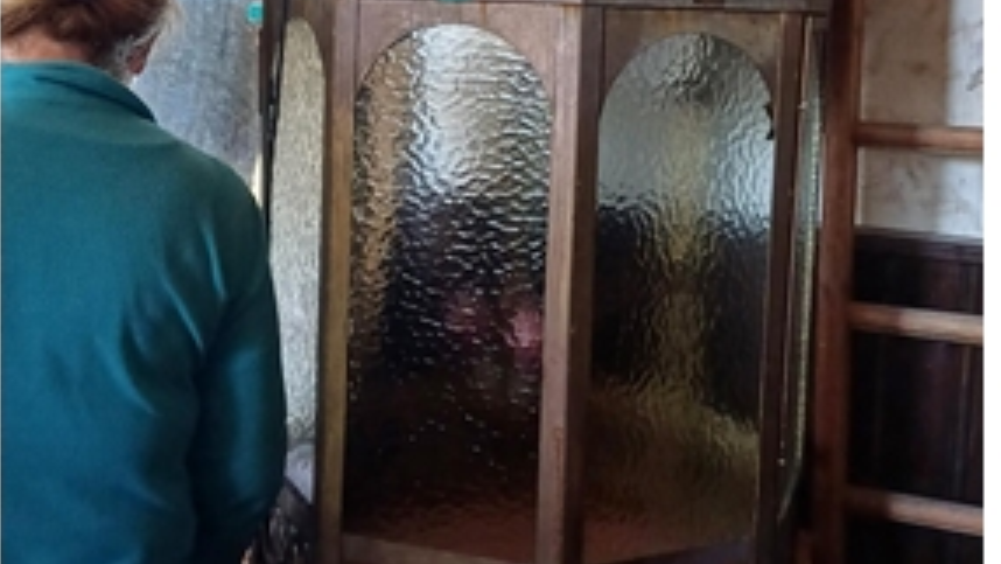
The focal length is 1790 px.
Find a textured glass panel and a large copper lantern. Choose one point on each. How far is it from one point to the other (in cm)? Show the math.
Textured glass panel: at (449, 299), depth ~ 209.7 cm
Large copper lantern: at (547, 99), depth ~ 200.3 cm
Difference across the image ~ 25.9 cm
Depth difference = 209.7 - 200.3 = 9.4 cm
Distance = sqrt(difference across the image**2 + depth difference**2) = sqrt(25.9**2 + 9.4**2) = 27.6 cm
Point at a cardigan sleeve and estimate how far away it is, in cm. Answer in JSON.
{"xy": [239, 425], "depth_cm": 205.5}
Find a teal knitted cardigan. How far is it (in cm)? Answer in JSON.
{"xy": [120, 373], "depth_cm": 189.0}
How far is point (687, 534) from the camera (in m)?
2.13
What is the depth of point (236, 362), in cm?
203.8
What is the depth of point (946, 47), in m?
2.56
